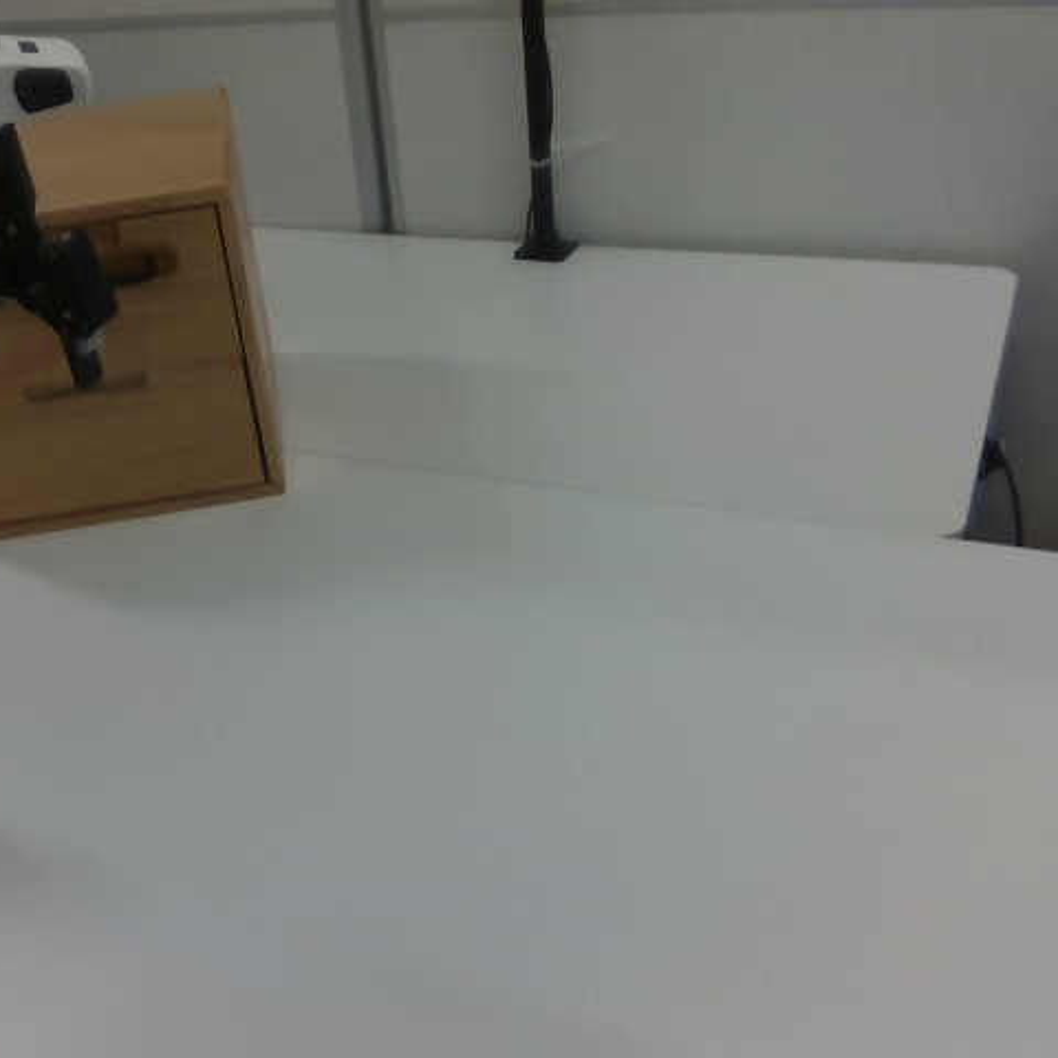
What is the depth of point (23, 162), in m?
0.798
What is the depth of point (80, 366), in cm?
84.8
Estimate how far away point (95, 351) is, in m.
0.848
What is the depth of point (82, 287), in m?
0.805
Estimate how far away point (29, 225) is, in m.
0.805
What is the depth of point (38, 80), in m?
0.756
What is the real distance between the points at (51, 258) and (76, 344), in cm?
6.3
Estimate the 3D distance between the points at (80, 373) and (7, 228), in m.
0.102
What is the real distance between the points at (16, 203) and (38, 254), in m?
0.033
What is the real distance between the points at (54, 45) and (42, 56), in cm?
2.8
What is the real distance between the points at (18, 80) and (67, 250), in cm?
9.8
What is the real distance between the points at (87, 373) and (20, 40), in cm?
20.0
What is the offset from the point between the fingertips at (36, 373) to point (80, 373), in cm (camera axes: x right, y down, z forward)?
3.7, 0.4, -3.6
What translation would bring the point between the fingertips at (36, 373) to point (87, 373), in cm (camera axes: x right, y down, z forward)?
4.0, 0.4, -3.4
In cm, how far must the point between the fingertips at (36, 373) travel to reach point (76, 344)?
5.9
